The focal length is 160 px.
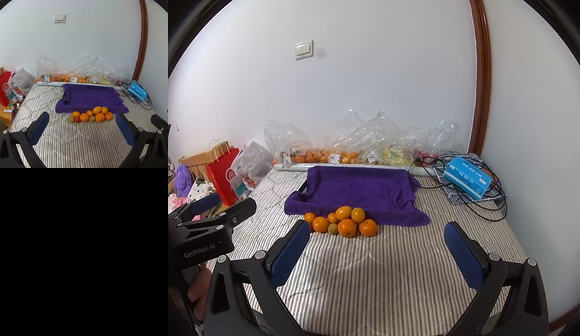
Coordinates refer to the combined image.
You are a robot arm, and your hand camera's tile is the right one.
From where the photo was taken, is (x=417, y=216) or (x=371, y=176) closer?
(x=417, y=216)

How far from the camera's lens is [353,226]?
344mm

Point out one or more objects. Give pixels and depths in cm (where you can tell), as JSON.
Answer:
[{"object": "red paper bag", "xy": [223, 176]}, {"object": "blue box", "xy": [467, 178], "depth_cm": 44.0}, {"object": "purple towel", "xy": [359, 192], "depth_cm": 48.9}]

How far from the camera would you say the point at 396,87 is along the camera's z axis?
1.910ft

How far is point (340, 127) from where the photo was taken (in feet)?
2.025

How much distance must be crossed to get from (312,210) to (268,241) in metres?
0.154

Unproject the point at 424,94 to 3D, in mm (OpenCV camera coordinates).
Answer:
(201, -348, 592)

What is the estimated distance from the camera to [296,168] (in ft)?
1.964

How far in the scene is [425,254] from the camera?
30.8cm

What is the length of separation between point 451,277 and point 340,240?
26.2 centimetres

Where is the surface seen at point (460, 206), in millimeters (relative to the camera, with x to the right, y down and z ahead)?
(256, 94, 431)

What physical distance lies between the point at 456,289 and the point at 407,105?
65.8 cm

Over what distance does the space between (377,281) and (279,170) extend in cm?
60.8

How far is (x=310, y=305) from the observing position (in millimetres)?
202

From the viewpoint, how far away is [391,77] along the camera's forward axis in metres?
0.561

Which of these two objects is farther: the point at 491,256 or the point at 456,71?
the point at 456,71

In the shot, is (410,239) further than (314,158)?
No

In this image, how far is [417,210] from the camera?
0.412 meters
